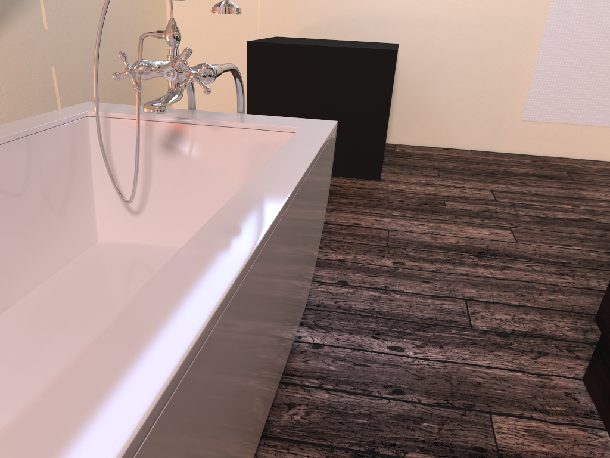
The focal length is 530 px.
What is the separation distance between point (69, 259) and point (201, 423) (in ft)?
3.43

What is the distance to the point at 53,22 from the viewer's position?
9.38 feet

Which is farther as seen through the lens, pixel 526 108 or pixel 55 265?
pixel 526 108

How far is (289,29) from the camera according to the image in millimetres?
4094

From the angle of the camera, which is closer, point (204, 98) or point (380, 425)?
point (380, 425)

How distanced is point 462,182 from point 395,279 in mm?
1538

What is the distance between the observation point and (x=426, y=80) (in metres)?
4.08

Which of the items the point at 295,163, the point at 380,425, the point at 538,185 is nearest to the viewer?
the point at 295,163

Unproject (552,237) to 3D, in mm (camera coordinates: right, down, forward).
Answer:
(1213, -64, 2588)

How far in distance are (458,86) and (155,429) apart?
4.10 m

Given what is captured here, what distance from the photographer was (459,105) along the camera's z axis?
4.11 meters

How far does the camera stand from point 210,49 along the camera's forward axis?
4.25m

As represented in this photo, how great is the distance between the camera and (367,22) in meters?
3.98

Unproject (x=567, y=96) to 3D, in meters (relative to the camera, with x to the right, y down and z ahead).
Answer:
(1.96, -1.15, 3.95)

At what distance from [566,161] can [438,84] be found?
1135mm

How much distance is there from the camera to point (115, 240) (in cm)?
159

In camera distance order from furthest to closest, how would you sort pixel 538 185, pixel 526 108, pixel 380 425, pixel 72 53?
pixel 526 108 > pixel 538 185 > pixel 72 53 > pixel 380 425

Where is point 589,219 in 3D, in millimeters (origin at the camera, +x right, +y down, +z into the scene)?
(1533, -164, 2845)

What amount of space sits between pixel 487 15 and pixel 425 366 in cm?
318

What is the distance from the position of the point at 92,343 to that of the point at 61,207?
1073 mm

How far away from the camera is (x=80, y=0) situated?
3073mm

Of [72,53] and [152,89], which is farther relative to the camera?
[152,89]

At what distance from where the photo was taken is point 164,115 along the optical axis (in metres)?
1.52
